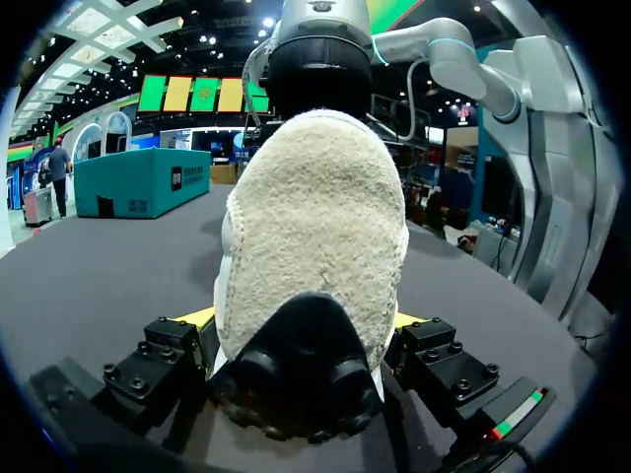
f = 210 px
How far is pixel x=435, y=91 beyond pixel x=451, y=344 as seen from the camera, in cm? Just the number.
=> 253.5
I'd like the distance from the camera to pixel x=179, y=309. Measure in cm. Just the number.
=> 13.5
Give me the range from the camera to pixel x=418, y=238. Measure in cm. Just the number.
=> 38.4
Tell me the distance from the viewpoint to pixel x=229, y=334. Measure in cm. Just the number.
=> 6.2
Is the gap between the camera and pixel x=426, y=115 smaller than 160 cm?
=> no
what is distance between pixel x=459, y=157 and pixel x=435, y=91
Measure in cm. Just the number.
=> 132.0
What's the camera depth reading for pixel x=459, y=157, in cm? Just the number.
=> 277.8
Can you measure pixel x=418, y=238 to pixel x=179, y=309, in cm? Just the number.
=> 41.4
